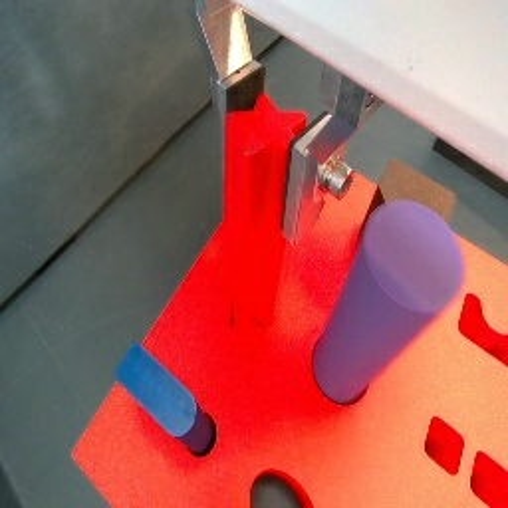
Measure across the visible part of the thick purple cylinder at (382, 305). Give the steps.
Physical size ~ 3.1 cm
Opposite edges: (344, 289), (426, 323)
Size in pixels = sqrt((426 - 344)**2 + (323 - 289)**2) = 89 px
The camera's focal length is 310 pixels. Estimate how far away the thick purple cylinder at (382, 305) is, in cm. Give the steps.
Depth = focal length * physical size / size in pixels = 310 * 3.1 / 89 = 10.8 cm
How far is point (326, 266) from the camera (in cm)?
21.3
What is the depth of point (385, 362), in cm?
12.7
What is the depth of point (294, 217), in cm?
12.3
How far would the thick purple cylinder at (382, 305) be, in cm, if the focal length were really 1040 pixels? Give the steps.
Depth = focal length * physical size / size in pixels = 1040 * 3.1 / 89 = 36.2 cm
